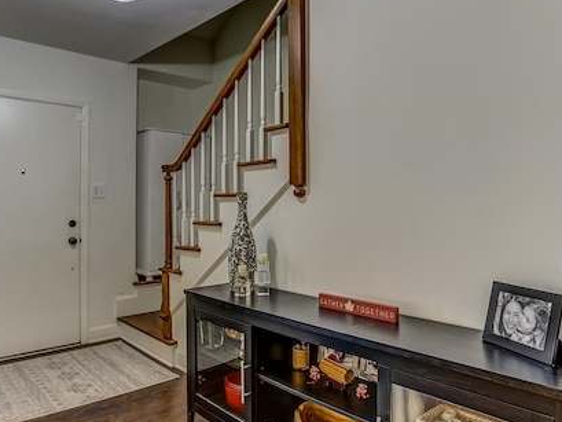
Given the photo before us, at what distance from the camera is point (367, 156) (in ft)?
6.97

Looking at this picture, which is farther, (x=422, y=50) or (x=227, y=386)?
(x=227, y=386)

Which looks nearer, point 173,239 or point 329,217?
point 329,217

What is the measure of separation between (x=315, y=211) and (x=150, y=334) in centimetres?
185

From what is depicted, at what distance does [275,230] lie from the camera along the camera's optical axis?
8.30 ft

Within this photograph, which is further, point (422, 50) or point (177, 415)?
point (177, 415)

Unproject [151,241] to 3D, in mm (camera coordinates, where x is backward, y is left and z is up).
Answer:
(-4081, 1181, -276)

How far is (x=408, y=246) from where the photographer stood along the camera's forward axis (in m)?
1.97

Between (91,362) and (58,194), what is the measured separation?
1.34m

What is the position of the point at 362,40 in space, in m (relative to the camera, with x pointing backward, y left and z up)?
(-2.15, -0.37, 0.79)

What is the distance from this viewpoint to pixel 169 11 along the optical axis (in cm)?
291

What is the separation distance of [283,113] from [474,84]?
1094 mm

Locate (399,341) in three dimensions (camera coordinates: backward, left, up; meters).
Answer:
(-1.60, -0.40, -0.45)

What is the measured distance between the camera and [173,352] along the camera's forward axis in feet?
10.6

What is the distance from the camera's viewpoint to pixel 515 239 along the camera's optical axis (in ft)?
5.48

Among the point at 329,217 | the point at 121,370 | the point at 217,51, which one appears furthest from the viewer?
the point at 217,51

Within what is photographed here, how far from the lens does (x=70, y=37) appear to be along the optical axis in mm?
3296

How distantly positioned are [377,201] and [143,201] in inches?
105

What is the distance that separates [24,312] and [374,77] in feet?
10.1

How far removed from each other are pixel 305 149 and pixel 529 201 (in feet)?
3.48

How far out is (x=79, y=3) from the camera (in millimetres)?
2734

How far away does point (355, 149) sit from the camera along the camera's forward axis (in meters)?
2.17

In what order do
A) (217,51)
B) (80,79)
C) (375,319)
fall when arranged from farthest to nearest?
(217,51) → (80,79) → (375,319)
